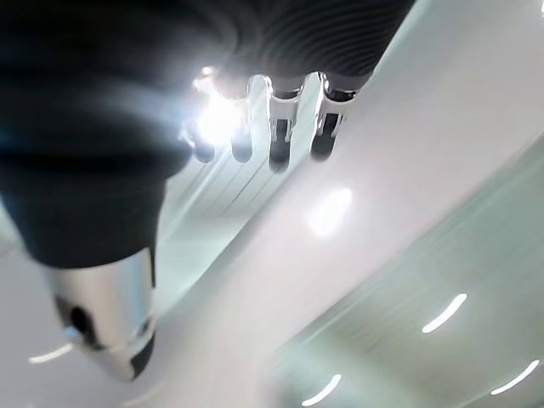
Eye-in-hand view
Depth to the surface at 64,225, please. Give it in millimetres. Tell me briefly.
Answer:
Its depth is about 55 mm.
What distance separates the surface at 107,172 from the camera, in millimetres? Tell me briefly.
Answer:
Estimated at 52 mm.
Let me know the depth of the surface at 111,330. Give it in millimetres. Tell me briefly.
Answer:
Roughly 69 mm.
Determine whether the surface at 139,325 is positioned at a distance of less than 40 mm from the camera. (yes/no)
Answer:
no
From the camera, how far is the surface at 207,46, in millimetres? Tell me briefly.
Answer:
Its depth is about 61 mm.
